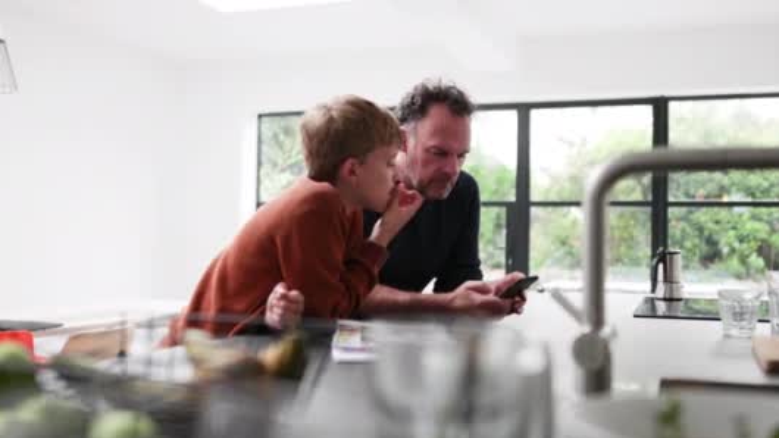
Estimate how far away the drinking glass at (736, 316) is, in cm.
171.0
